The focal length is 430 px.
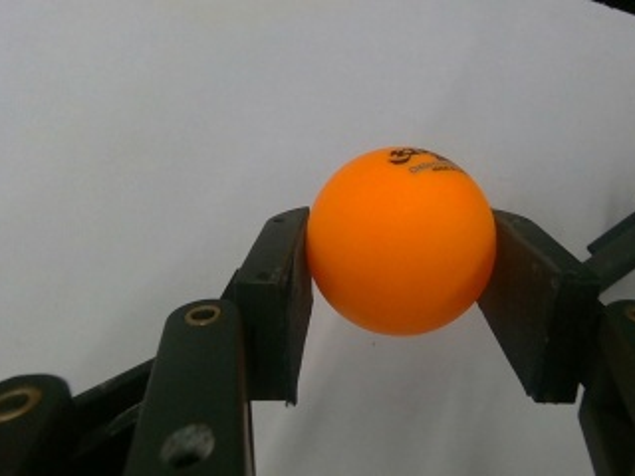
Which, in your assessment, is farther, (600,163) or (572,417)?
(600,163)

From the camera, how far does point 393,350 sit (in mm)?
155

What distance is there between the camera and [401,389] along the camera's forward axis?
14.9 centimetres

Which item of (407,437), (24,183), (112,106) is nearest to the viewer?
(407,437)

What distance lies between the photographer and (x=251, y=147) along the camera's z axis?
0.195 m

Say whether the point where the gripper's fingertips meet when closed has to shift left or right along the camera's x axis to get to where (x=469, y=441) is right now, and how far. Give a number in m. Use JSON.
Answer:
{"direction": "right", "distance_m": 0.033}

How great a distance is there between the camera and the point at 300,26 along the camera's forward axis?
0.236m

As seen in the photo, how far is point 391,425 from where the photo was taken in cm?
14.3

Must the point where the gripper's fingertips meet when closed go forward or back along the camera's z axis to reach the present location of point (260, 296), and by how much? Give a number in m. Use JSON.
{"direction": "back", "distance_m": 0.036}

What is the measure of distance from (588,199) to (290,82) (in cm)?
15.4

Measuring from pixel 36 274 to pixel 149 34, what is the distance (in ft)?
0.438

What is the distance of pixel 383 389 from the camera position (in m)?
0.149

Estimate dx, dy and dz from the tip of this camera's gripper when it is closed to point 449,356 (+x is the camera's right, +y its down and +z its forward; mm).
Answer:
(30, 42, 45)

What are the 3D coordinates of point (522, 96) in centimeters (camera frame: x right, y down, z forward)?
(11.0, -7.6, 22.2)

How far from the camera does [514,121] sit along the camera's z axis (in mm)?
213

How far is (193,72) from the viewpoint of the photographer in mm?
215

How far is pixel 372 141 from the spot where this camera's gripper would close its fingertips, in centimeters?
10.2

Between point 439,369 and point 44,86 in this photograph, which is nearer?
point 439,369

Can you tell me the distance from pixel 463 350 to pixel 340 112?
0.123m

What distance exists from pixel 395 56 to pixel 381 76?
0.71 inches

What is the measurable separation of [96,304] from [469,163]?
0.166 metres

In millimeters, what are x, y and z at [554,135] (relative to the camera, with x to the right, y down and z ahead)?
(121, -52, 210)

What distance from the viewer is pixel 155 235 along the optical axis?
172 millimetres

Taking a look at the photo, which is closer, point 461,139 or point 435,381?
point 435,381

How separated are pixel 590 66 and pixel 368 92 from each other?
0.449 ft

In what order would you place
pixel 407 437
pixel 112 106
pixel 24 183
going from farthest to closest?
pixel 112 106 > pixel 24 183 > pixel 407 437

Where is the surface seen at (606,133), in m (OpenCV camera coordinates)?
(0.151, -0.055, 0.213)
